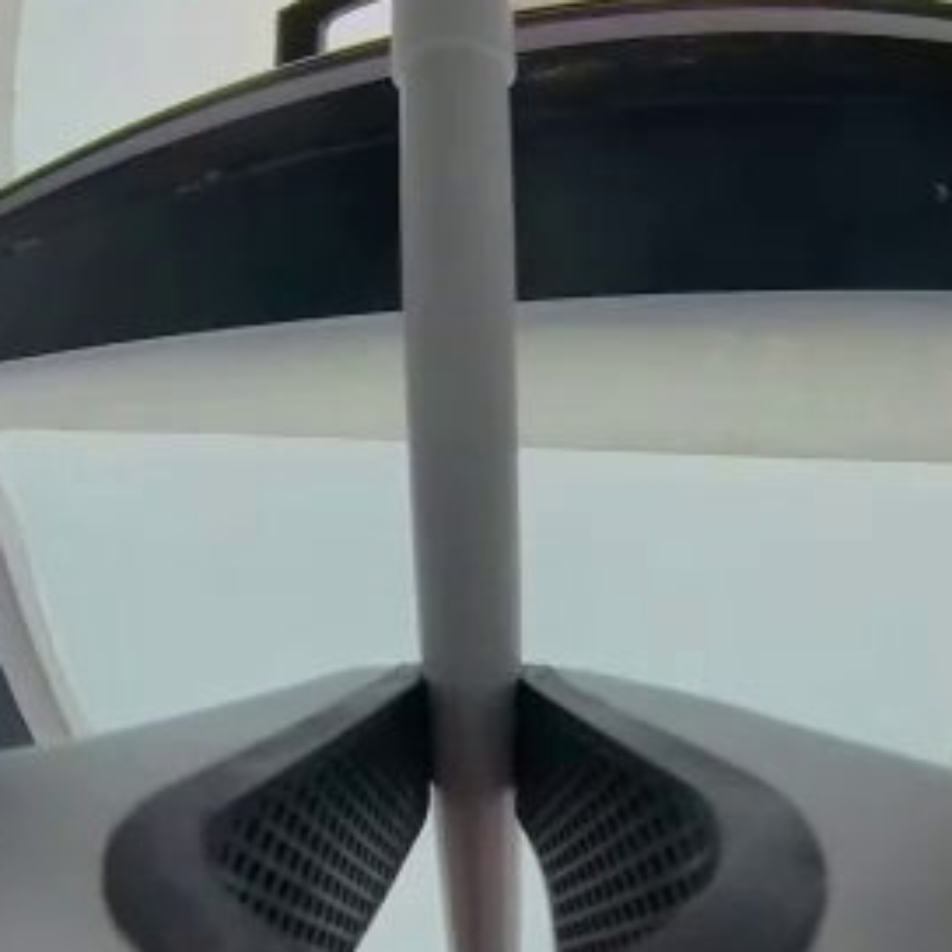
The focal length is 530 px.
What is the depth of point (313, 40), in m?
0.228
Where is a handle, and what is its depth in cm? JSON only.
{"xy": [453, 236], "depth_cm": 9.6}
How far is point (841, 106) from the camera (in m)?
0.144
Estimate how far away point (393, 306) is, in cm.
20.3
